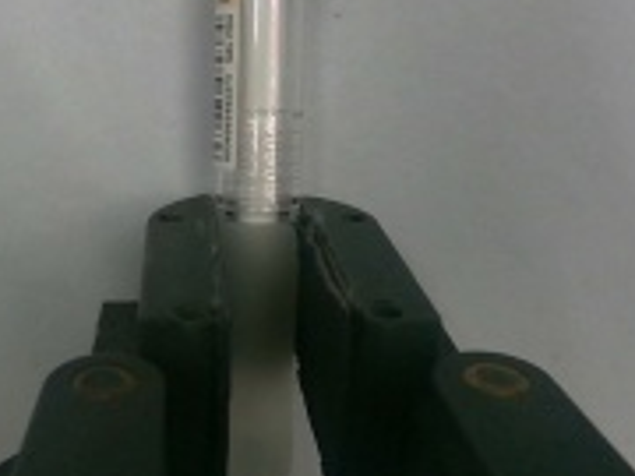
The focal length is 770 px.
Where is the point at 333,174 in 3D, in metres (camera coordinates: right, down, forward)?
(0.002, -0.009, 0.111)

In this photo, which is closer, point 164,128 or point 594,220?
point 164,128

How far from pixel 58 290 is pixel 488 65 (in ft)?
0.230

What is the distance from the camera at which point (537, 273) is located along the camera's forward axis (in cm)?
12.5

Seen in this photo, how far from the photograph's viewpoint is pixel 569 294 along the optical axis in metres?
0.128

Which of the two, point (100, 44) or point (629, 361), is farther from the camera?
point (629, 361)

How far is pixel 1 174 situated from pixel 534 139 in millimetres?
78

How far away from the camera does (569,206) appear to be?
0.124 metres

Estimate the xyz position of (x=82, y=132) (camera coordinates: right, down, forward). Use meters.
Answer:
(-0.033, -0.015, 0.103)

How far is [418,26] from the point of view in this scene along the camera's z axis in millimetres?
111

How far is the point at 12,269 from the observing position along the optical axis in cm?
10.4

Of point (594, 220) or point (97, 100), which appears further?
point (594, 220)

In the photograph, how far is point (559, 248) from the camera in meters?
0.125

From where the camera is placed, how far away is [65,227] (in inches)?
4.13

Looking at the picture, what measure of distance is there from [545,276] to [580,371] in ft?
0.059

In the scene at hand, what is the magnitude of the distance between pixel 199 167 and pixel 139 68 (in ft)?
0.059

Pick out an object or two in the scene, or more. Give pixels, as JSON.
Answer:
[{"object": "clear pen", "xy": [255, 96]}]

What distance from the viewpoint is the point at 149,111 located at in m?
0.104
